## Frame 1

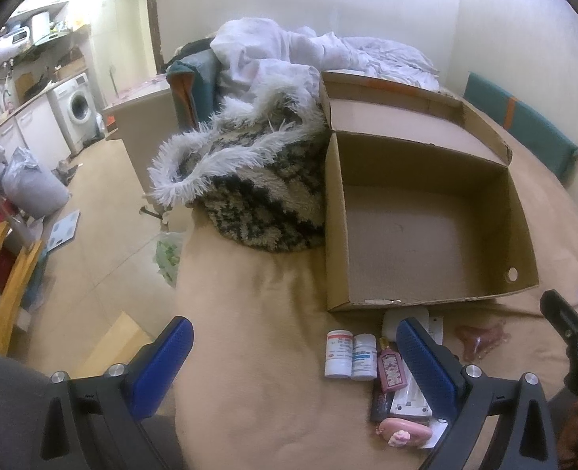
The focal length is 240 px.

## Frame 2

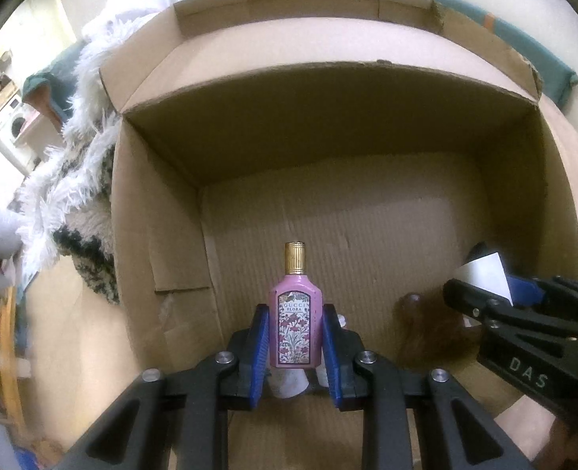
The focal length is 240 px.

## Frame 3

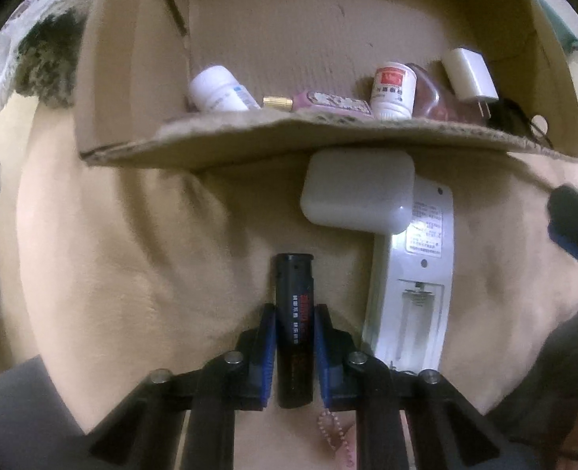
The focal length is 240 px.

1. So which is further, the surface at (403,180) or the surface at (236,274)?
the surface at (236,274)
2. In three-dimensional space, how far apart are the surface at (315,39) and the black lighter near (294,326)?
approximately 6.6 inches
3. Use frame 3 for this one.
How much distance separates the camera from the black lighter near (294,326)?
approximately 4.1 inches
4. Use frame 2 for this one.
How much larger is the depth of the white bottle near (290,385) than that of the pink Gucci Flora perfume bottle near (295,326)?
approximately 1.3 inches
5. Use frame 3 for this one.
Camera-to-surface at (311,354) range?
approximately 4.0 inches
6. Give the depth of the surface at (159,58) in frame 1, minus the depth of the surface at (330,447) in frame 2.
86.6 inches
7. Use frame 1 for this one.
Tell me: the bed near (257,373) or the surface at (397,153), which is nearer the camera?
the bed near (257,373)
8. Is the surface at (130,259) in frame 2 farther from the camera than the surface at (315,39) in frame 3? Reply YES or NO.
NO
